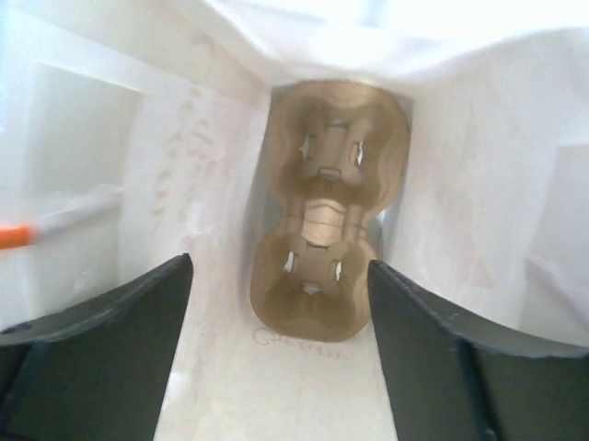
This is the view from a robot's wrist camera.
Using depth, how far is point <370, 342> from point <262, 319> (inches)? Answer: around 3.9in
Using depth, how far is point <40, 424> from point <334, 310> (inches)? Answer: around 11.1in
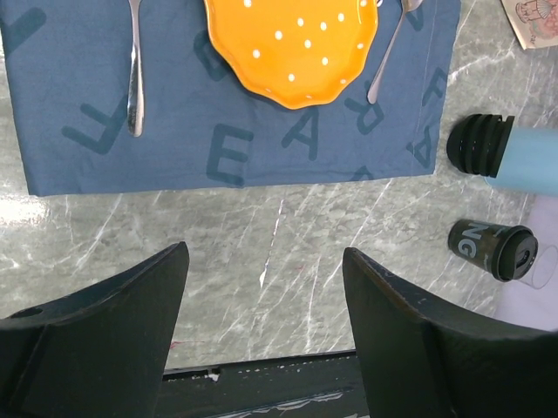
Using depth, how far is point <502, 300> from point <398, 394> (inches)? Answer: around 33.9in
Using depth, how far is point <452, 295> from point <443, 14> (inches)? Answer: around 18.6in
